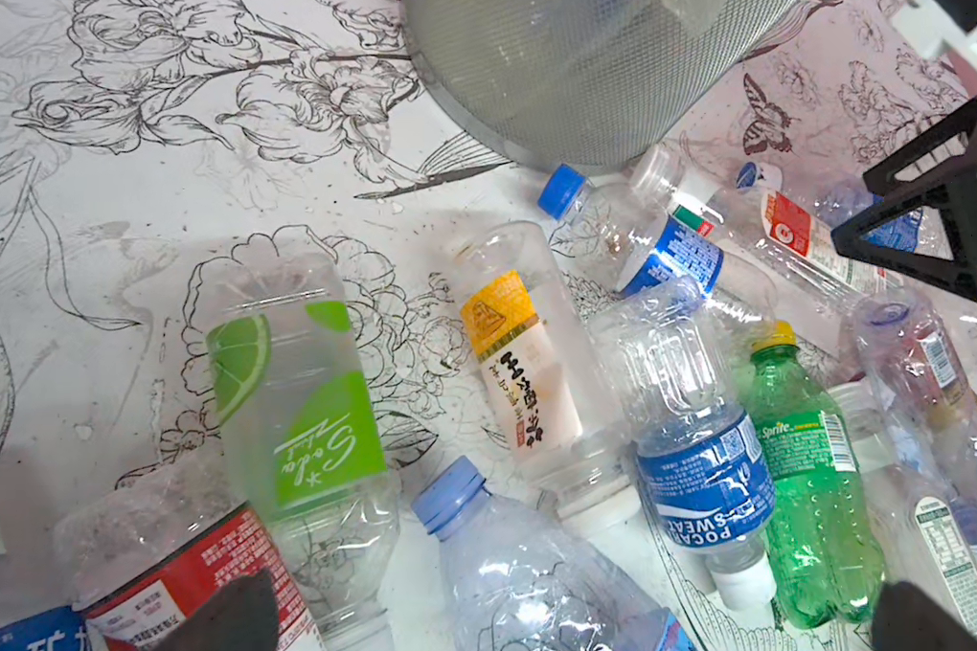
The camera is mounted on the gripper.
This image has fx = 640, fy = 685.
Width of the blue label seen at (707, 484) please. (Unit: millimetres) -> 60 millimetres
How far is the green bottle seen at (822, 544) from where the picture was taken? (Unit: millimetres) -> 338 millimetres
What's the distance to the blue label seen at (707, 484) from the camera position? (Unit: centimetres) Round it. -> 32 centimetres
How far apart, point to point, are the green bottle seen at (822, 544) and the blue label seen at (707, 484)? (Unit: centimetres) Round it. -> 8 centimetres
